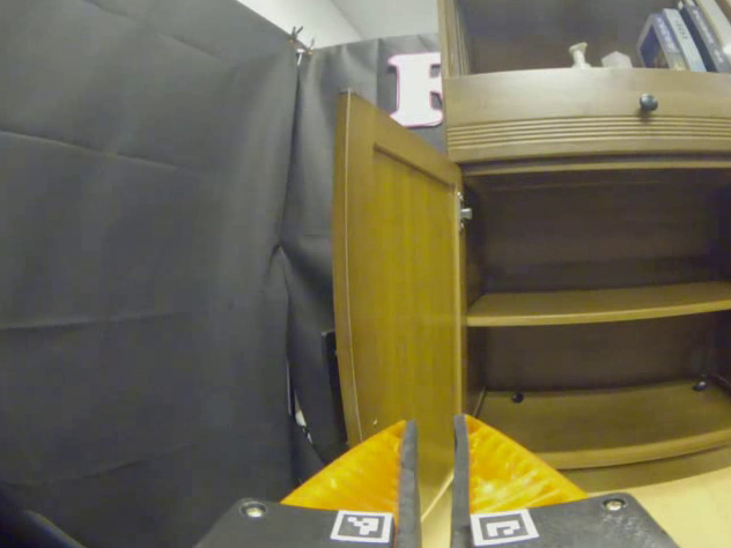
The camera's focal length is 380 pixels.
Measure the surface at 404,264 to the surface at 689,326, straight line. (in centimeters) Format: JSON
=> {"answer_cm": 78.9}
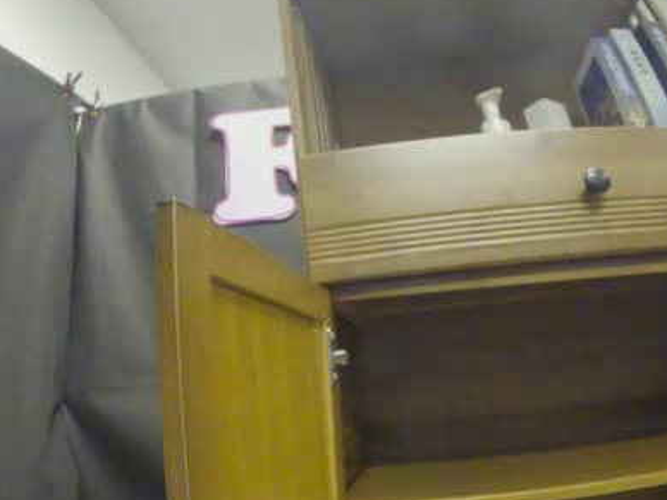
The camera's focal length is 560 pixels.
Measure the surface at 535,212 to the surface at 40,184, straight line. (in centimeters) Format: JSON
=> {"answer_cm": 116.9}
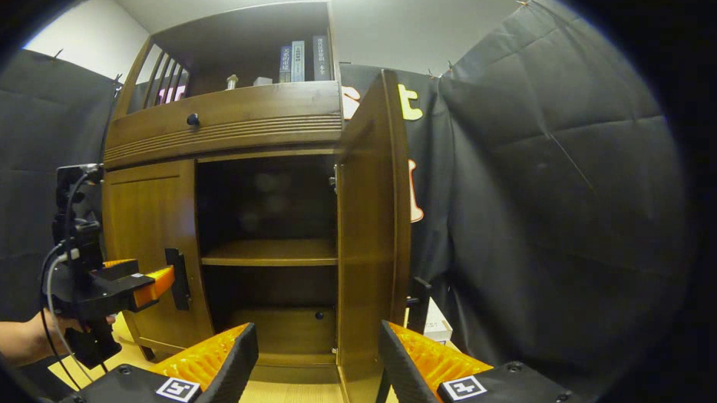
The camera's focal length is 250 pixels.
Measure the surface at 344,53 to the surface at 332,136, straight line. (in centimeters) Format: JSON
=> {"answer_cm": 121.8}
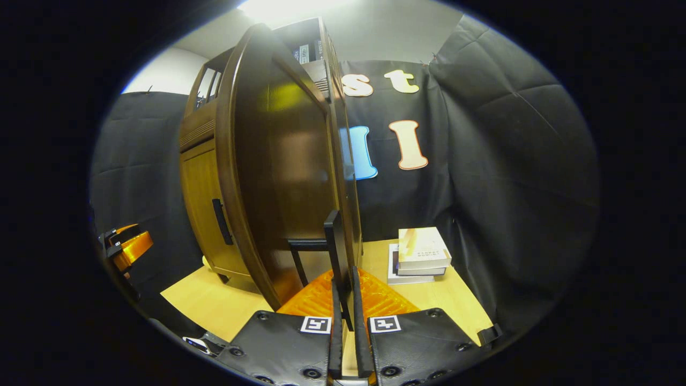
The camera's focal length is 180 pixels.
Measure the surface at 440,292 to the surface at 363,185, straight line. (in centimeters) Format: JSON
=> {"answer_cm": 67.3}
